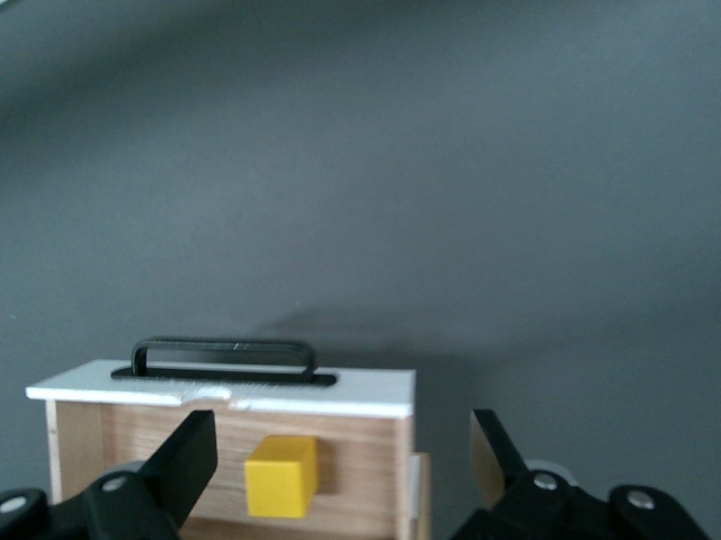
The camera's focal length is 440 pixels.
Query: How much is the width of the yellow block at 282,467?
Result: Just about 6.4 centimetres.
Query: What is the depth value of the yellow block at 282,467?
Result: It's about 36.0 centimetres away.
